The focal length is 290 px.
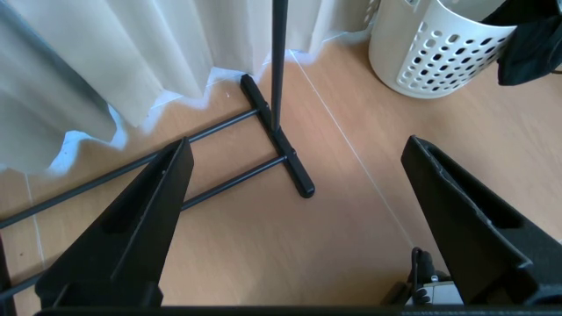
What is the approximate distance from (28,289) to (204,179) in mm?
475

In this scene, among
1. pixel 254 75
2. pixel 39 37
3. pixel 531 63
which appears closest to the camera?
pixel 39 37

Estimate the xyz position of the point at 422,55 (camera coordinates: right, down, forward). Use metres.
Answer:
(0.355, -0.249, 0.698)

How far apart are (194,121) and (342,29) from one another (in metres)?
0.56

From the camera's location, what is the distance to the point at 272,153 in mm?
816

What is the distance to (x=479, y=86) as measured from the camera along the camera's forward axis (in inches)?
35.91

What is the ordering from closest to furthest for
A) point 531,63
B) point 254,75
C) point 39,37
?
point 39,37 → point 531,63 → point 254,75

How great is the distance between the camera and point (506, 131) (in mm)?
858

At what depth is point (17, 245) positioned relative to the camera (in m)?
0.72

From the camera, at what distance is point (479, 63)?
2.285ft

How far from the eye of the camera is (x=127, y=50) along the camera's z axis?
644mm

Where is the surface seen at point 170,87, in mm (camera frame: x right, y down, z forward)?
(-299, -198, 807)

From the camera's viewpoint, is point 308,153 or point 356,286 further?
point 308,153

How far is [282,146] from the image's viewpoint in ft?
2.59

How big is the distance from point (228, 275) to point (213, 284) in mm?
41

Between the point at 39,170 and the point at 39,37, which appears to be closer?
the point at 39,37

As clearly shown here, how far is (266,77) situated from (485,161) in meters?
0.69

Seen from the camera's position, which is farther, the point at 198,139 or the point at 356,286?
the point at 198,139

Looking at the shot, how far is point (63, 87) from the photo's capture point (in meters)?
0.58

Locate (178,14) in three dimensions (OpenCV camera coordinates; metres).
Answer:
(-0.206, -0.300, 0.600)

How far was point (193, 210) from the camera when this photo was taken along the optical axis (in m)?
0.76

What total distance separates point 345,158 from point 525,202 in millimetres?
507

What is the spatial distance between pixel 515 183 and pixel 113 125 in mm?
1114
